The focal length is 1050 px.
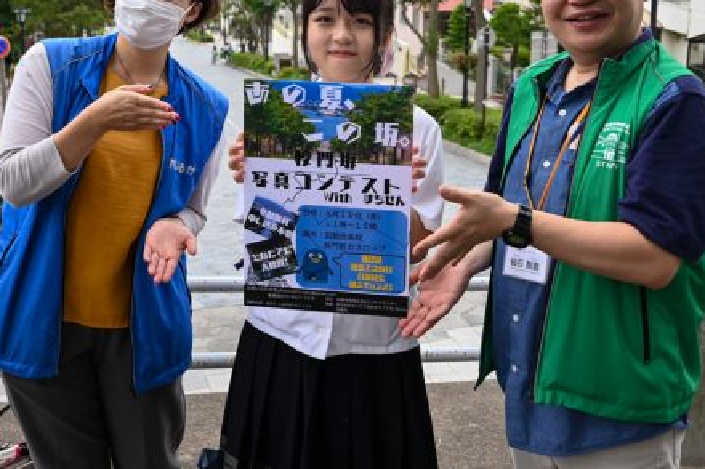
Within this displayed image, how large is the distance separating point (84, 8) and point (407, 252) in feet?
134

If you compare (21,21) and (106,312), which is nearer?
(106,312)

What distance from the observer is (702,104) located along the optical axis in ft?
7.71

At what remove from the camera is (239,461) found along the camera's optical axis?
10.2 ft

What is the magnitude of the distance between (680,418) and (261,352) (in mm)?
1158

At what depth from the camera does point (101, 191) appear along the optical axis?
2.98 meters

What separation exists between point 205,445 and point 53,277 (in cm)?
155

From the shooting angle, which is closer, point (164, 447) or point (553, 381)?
point (553, 381)

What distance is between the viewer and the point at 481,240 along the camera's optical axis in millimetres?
2395

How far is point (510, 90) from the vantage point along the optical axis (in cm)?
296

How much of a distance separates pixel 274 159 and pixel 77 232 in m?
0.65

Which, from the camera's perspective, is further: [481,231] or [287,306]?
[287,306]

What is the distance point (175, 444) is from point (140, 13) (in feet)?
4.43

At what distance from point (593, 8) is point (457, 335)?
9.10 meters

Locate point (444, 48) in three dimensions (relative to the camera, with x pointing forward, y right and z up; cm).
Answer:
(5699, 504, 1018)

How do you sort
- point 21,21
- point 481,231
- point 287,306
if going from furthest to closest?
point 21,21 → point 287,306 → point 481,231

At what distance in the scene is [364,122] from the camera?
2680 millimetres

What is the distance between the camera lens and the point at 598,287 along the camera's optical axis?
8.11 feet

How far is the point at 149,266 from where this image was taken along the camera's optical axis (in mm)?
2861

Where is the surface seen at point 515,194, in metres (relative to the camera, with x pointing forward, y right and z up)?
(2.71, 0.42, 0.10)

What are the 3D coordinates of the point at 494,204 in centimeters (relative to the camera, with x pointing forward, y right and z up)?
(233, 31, 7)

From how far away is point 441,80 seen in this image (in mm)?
52361

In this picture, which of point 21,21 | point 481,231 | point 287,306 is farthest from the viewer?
point 21,21
